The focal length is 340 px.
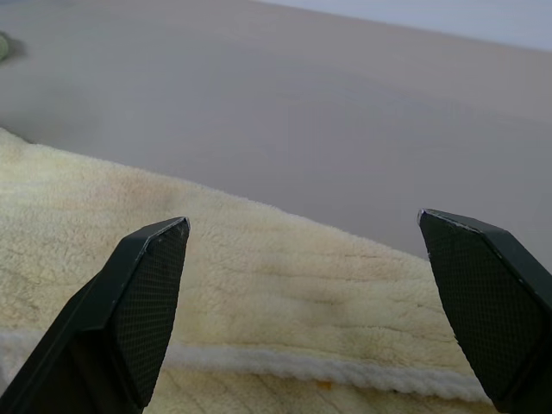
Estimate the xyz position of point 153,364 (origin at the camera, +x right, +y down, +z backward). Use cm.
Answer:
(-2.6, 3.4, -7.3)

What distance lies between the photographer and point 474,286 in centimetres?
7.6

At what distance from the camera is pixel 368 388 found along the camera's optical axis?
11.7 cm

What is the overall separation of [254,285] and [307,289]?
0.02 metres

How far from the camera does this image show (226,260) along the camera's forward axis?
6.38 inches

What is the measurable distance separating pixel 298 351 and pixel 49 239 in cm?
13.9

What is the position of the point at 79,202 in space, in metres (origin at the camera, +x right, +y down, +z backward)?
(-0.111, -0.003, -0.196)

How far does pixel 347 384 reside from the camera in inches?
4.69

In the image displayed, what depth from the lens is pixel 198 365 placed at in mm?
128

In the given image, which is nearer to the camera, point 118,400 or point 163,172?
point 118,400

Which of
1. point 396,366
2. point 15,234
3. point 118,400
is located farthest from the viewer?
point 15,234

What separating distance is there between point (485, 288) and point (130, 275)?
0.241ft

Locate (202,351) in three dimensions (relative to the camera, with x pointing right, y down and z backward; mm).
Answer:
(-27, 56, -131)

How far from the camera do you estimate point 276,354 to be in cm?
12.7

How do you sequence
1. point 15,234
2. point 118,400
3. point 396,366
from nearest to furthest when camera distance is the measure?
point 118,400, point 396,366, point 15,234

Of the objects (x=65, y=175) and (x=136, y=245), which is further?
(x=65, y=175)

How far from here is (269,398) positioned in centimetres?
12.0

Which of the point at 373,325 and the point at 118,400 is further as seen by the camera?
the point at 373,325

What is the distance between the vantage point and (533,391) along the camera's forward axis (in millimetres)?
63

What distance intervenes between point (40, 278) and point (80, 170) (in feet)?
0.27

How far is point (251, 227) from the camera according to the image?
0.18 meters

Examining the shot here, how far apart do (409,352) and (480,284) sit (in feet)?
0.20

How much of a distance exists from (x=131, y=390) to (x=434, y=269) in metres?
0.08
